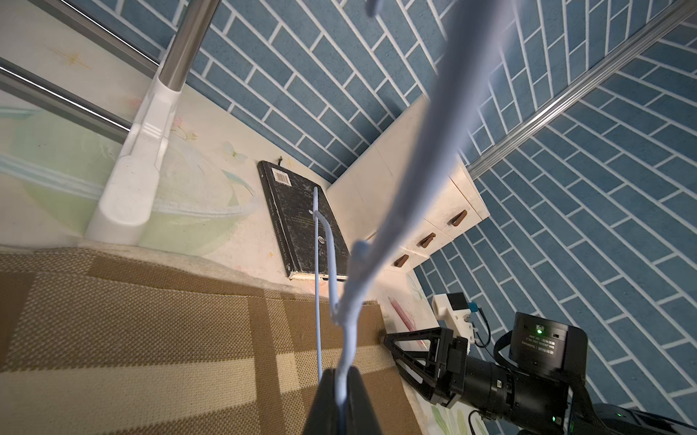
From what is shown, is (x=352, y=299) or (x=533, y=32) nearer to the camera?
(x=352, y=299)

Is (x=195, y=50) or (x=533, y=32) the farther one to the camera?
(x=533, y=32)

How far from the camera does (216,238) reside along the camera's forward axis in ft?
0.93

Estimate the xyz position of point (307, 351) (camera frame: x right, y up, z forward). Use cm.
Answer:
(-3.6, -11.8, 26.2)

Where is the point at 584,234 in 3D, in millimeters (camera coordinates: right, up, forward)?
(566, -3, 565)

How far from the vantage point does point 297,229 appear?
0.37 m

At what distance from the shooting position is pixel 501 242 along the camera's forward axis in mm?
683

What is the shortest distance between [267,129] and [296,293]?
398 mm

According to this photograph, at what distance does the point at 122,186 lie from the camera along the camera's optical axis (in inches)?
7.72

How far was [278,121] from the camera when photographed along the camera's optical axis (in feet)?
1.79

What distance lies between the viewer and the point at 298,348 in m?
0.26

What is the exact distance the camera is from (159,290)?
18.9cm

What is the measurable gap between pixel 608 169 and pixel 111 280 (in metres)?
0.90

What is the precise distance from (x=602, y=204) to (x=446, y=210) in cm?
39.9

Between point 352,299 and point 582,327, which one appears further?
point 582,327

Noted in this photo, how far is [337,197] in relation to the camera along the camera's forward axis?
559mm

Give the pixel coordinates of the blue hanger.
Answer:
(424, 150)

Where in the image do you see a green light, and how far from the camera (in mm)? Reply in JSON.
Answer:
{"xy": [539, 331], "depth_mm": 281}

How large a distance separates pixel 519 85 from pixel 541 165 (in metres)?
0.21
